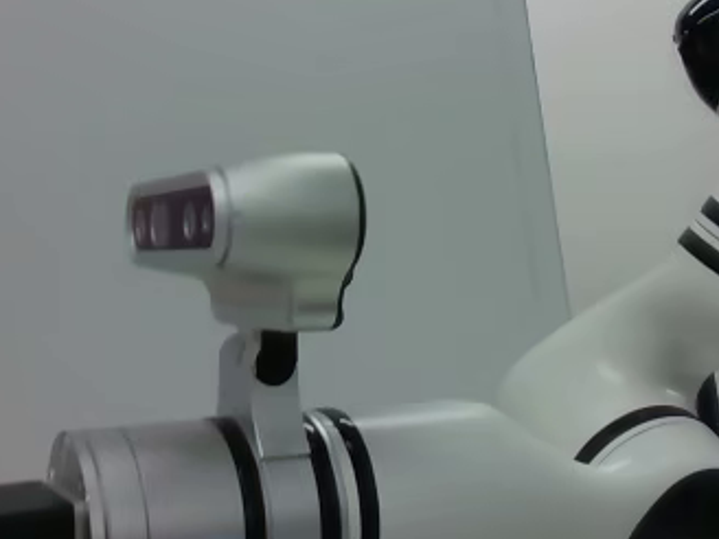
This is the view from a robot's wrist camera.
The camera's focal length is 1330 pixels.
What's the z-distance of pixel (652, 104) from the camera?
Approximately 250.7 cm.

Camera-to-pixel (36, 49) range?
Approximately 82.2 cm.

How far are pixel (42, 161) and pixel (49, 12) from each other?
Approximately 9.3 cm.

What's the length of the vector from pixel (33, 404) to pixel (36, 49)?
Approximately 22.1 cm.

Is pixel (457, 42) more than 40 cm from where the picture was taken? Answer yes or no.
Yes.

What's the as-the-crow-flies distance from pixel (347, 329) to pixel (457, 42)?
Approximately 17.9 cm.

